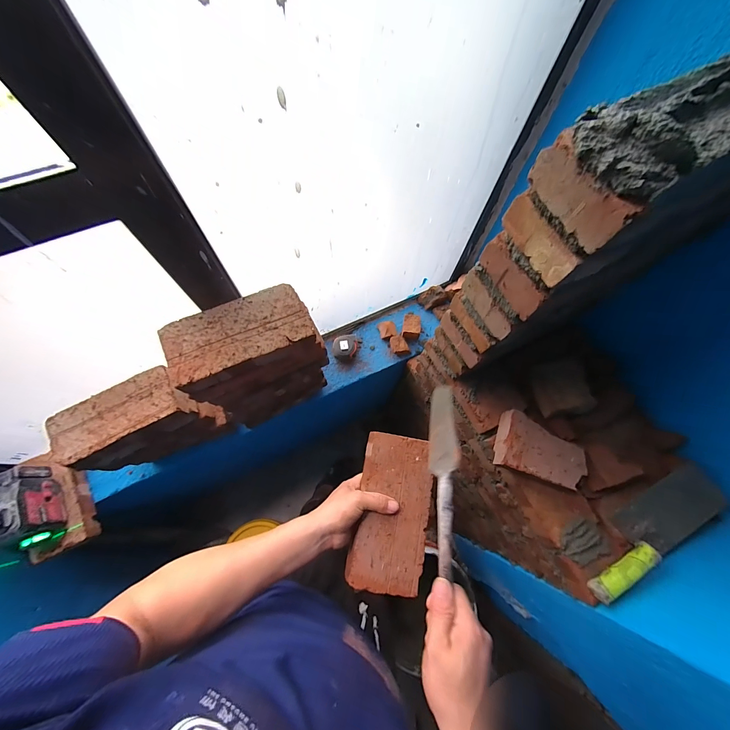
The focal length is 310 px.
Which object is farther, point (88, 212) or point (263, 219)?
point (263, 219)

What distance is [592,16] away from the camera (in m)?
0.41

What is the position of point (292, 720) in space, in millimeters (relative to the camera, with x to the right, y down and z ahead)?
(-57, 280, 243)

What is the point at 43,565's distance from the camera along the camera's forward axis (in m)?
0.68

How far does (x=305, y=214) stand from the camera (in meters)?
0.48

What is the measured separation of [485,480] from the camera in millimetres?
722

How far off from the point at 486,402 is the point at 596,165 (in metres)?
0.46

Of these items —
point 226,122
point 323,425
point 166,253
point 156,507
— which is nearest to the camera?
point 226,122

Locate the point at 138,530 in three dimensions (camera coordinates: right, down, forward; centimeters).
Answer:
(-64.9, 47.5, 88.4)

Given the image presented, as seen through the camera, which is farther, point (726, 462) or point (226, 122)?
point (726, 462)

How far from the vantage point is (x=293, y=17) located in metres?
0.28

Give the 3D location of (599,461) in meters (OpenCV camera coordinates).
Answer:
(0.439, 0.181, 0.578)

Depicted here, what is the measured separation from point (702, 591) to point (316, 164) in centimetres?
90.6

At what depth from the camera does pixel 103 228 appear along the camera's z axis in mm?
402

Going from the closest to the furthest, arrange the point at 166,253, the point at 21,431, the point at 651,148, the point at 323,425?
1. the point at 651,148
2. the point at 166,253
3. the point at 21,431
4. the point at 323,425

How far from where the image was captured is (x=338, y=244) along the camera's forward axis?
0.57 metres

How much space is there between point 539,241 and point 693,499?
605 millimetres

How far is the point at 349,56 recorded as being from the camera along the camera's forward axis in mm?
323

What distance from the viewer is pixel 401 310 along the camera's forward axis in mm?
919

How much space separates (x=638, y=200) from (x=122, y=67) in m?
0.43

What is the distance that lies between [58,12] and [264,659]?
0.55 meters

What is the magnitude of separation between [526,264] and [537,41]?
0.32 metres

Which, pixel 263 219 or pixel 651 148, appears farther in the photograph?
pixel 263 219
